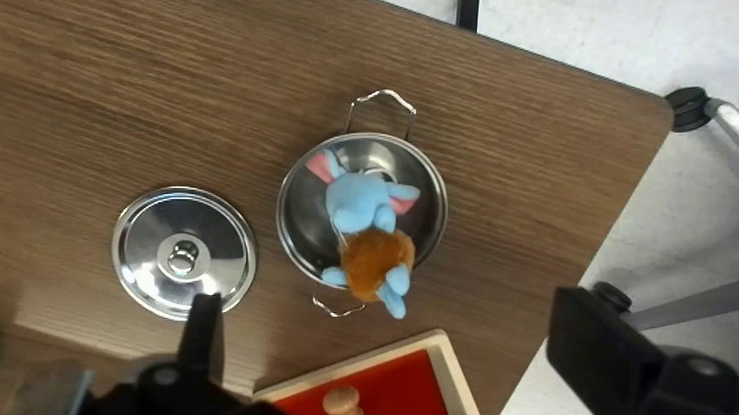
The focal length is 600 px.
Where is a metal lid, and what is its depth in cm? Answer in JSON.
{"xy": [183, 238], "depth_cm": 40.3}
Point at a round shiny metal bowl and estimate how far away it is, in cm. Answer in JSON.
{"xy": [380, 154], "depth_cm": 37.3}
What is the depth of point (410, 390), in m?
0.414
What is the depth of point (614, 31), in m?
1.034
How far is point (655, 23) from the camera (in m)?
1.023
